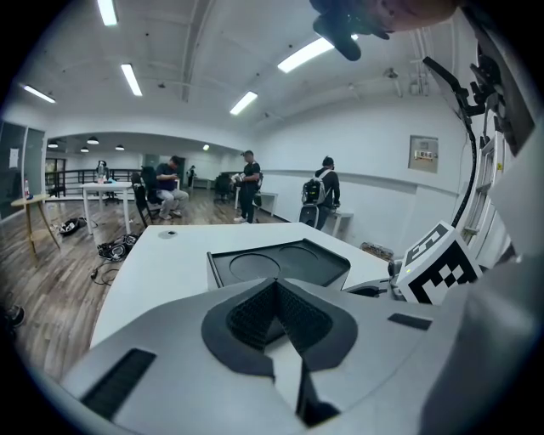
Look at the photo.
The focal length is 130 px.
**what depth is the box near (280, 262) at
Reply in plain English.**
Looking through the camera, the box near (280, 262) is about 23 centimetres away.

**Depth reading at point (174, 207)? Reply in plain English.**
Measured from the camera, point (174, 207) is 231 centimetres away.

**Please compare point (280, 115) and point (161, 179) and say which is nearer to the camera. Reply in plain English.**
In the comparison between point (280, 115) and point (161, 179), the closer to the camera is point (161, 179).

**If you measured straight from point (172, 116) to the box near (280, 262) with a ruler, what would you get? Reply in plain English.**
Straight-line distance, point (172, 116) to the box near (280, 262): 485 centimetres.

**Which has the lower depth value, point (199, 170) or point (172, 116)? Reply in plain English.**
Checking point (199, 170) against point (172, 116), the one with less depth is point (172, 116).

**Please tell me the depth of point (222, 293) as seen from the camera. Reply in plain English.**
From where the picture was taken, point (222, 293) is about 7 centimetres away.

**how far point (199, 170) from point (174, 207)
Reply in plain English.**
The vector from point (199, 170) to point (174, 207) has a length of 290 centimetres.

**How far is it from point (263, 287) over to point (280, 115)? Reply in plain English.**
Between point (263, 287) and point (280, 115), the distance is 438 centimetres.

